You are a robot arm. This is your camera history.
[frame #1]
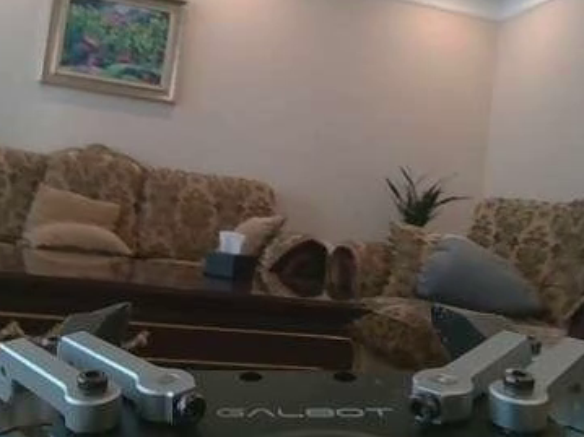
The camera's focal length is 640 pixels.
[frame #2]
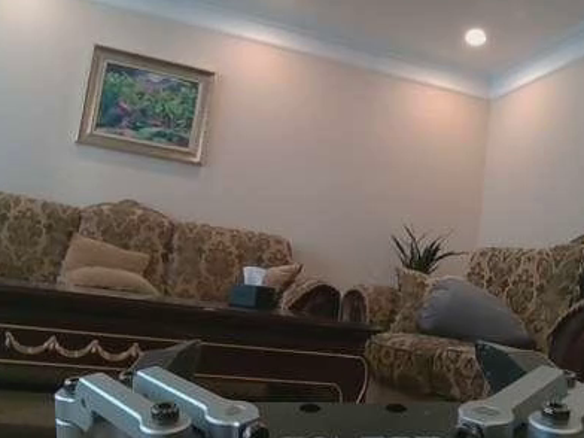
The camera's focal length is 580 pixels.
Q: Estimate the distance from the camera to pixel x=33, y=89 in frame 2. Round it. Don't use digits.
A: three hundred seventy centimetres
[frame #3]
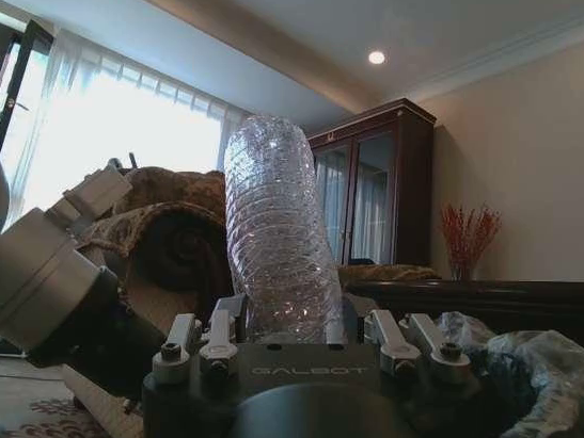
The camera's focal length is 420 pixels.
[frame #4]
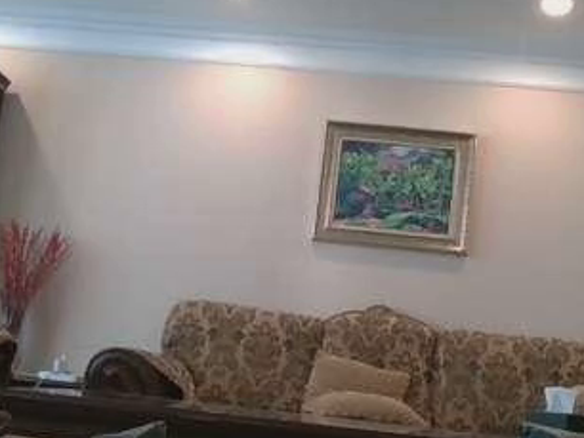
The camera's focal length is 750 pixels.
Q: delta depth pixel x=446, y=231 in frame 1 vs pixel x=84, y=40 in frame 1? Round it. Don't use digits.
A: seventy-three centimetres
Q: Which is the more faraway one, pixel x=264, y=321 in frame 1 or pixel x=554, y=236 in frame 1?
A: pixel x=554, y=236 in frame 1
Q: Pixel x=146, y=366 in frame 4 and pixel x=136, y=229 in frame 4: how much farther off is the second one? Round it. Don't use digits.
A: one hundred thirteen centimetres
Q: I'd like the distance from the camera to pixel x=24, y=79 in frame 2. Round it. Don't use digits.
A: three hundred sixty-nine centimetres
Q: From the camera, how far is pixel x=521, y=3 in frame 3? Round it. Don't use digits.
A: two hundred seventy-two centimetres
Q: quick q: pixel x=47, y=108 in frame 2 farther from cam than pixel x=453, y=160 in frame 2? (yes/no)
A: no
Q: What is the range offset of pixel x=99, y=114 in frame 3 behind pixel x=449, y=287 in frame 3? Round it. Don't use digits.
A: two hundred seventy-six centimetres
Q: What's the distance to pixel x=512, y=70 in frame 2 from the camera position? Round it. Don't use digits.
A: four hundred fifty-one centimetres
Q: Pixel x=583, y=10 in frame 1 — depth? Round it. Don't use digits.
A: three hundred eighty-three centimetres
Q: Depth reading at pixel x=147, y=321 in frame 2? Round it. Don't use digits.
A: one hundred sixty-eight centimetres
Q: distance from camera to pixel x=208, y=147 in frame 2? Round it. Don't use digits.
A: four hundred centimetres
